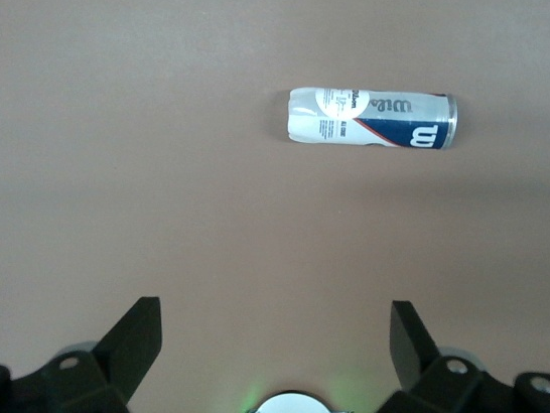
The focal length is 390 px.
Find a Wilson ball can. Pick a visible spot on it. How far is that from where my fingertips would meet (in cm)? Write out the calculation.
Where the fingertips would meet: pixel (276, 323), depth ≈ 16.4 cm
Wilson ball can: pixel (371, 119), depth ≈ 49.9 cm
Ahead = object depth - fingertip depth = 49.9 - 16.4 = 33.5 cm
Right of the fingertips ≈ 9.9 cm
Down from the fingertips ≈ -13.4 cm
Distance = √(ahead² + right² + down²) = √(33.5² + 9.9² + (-13.4)²) = 37.4 cm
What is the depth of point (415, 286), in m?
0.634
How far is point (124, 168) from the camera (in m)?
0.610
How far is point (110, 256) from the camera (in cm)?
64.9
